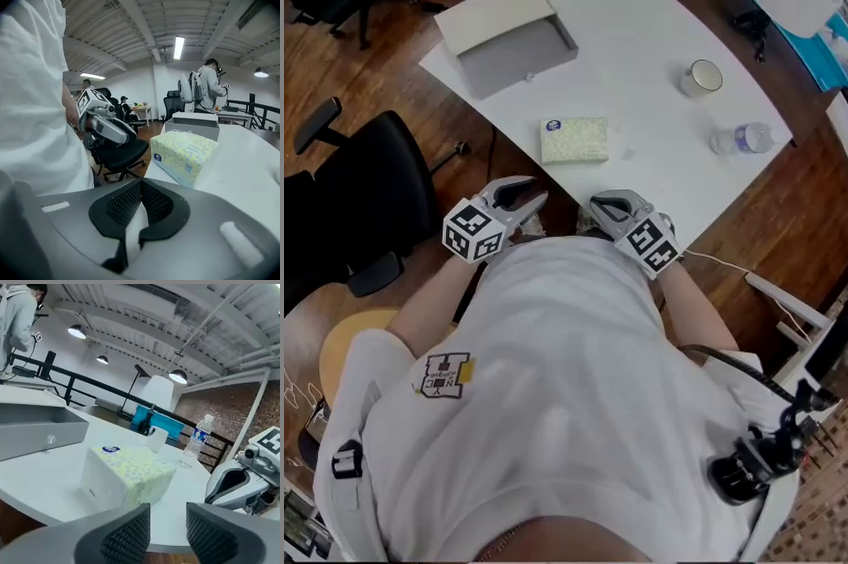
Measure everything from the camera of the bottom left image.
Prompt: Calculate the distance from the box seen at (129, 470) to point (48, 456).
a) 27 mm
b) 190 mm
c) 52 mm
d) 100 mm
Response: b)

Prompt: Give me the depth of point (48, 456).
a) 1111 mm
b) 236 mm
c) 512 mm
Response: b)

Prompt: Is point (176, 541) or point (147, 328) the nearer one?
a) point (176, 541)
b) point (147, 328)
Response: a)

Prompt: Is point (136, 418) nearer to the camera than point (108, 470), or the other way round?
a) point (108, 470)
b) point (136, 418)
Response: a)

Prompt: How far is the box seen at (129, 470) from me, looking through this camera?
a) 366 mm
b) 578 mm
c) 147 mm
d) 232 mm
Response: c)

Prompt: Give me the range from the camera to point (265, 472).
a) 204 mm
b) 311 mm
c) 134 mm
Response: c)

